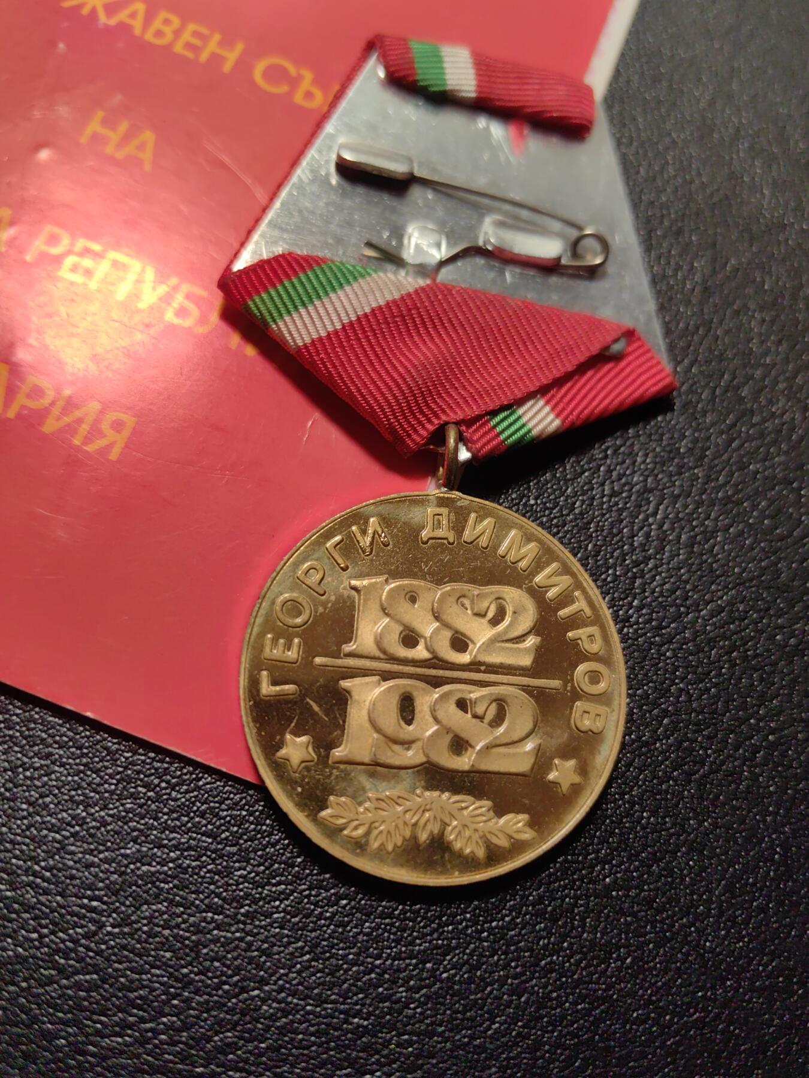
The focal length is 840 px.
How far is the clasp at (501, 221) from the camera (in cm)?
8.7
